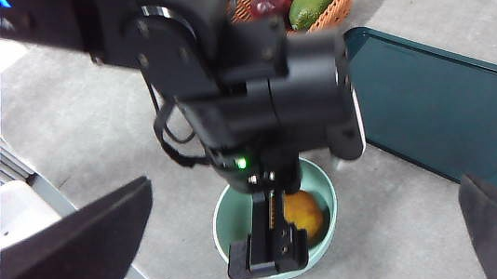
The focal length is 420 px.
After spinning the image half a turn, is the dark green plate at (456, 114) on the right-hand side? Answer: No
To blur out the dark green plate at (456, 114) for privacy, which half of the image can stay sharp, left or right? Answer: Left
